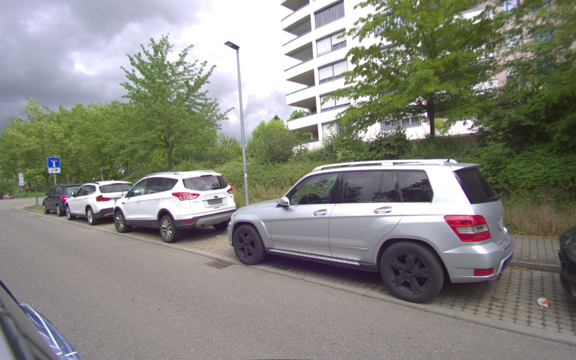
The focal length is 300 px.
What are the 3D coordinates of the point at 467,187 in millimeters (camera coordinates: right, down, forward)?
(1991, 95, 3244)

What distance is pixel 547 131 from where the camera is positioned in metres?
7.78

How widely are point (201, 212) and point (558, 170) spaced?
26.3 ft

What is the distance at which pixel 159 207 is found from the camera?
290 inches

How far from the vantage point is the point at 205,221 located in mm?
7125

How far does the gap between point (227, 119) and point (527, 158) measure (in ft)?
48.4

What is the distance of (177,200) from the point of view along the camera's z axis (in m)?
6.96

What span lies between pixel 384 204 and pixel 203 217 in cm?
459

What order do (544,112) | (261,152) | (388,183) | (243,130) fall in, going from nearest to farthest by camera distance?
(388,183) < (544,112) < (243,130) < (261,152)

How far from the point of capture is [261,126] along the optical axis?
62.2 meters

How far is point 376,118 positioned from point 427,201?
808 centimetres

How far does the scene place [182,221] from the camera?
693cm

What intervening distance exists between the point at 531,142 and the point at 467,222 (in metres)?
6.44

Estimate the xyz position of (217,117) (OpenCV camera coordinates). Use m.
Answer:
(-4.33, -3.93, 19.73)

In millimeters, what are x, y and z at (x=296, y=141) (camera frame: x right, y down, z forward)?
(554, -1575, 12904)

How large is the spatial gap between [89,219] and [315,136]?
27.1 metres

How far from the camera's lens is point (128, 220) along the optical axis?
335 inches

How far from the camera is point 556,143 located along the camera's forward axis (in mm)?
7158

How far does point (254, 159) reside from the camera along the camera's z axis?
45.9 ft

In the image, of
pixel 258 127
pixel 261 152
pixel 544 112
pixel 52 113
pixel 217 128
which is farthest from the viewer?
pixel 258 127

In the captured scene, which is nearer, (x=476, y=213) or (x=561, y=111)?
(x=476, y=213)

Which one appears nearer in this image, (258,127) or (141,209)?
(141,209)
